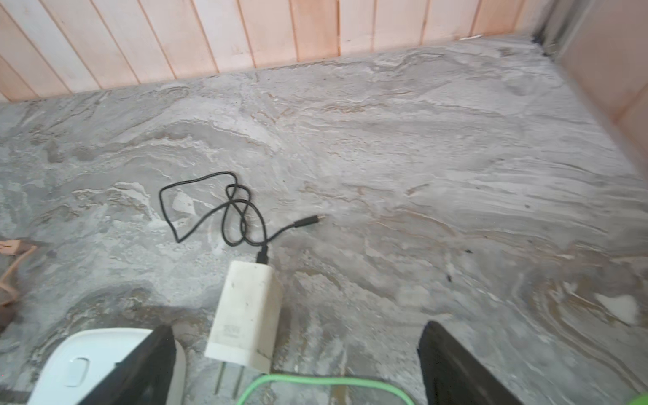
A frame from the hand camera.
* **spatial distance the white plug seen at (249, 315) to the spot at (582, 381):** 20.7 cm
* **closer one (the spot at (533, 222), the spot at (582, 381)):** The spot at (582, 381)
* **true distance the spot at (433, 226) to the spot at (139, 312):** 26.2 cm
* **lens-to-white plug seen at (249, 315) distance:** 17.7 cm
